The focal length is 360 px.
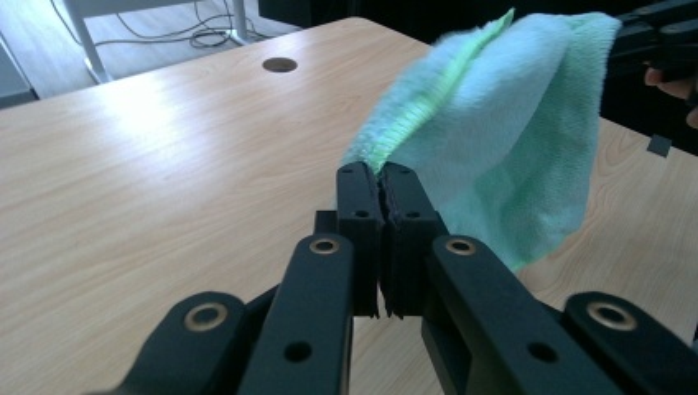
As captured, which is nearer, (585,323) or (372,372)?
(585,323)

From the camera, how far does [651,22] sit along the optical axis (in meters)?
0.20

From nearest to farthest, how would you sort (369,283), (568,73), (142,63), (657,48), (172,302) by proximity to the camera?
(369,283)
(568,73)
(657,48)
(172,302)
(142,63)

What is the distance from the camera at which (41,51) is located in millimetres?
1729

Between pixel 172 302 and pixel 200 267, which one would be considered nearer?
pixel 172 302

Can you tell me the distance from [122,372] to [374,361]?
0.494 feet

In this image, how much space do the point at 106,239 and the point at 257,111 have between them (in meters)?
0.21

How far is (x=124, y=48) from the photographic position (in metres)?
1.85

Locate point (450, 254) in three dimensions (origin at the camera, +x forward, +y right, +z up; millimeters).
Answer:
(73, 21, -11)

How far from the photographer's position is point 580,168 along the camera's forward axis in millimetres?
172

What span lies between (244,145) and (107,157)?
0.419ft

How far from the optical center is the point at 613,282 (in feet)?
0.92

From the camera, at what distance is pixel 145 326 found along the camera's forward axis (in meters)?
0.23

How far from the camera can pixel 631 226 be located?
327 mm

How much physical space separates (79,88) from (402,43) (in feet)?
5.17

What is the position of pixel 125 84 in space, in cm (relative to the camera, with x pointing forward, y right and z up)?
(43.7, -27.5, 13.9)

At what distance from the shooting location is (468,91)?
0.13 metres

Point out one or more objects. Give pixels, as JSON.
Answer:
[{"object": "green towel", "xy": [509, 124]}]
